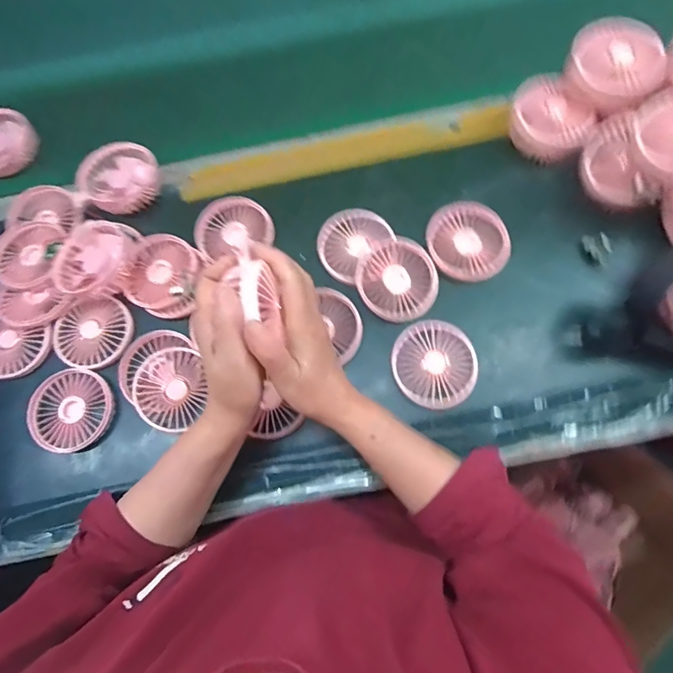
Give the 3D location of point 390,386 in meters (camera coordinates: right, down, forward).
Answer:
(0.057, 0.053, 0.446)

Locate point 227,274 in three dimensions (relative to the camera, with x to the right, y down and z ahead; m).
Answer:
(-0.090, -0.051, 0.351)

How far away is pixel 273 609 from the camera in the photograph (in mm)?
260

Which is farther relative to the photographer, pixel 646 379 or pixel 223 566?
pixel 646 379

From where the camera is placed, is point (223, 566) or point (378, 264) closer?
point (223, 566)

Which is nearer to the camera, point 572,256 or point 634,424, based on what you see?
point 634,424

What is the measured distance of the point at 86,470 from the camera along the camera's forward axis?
46.4 centimetres

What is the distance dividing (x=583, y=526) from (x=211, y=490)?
3.080 ft

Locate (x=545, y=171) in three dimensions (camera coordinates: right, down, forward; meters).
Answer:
(0.254, -0.201, 0.513)

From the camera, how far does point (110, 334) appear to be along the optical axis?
1.565 feet

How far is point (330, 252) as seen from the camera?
1.604 ft

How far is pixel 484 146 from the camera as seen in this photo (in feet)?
1.695

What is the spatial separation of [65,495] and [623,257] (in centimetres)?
66.1

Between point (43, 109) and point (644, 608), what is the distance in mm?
1362

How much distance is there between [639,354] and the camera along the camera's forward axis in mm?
441

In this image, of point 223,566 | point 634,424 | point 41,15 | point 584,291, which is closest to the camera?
point 223,566

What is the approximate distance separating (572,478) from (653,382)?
680mm

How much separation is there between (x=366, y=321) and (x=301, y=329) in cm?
14.2

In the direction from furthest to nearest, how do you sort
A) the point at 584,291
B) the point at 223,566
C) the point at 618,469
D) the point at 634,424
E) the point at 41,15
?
the point at 618,469 > the point at 41,15 > the point at 584,291 > the point at 634,424 > the point at 223,566

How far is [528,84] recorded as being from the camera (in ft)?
1.622

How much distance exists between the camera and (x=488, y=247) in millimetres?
484

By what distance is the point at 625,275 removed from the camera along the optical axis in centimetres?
46.0

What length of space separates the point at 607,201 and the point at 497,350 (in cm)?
20.5
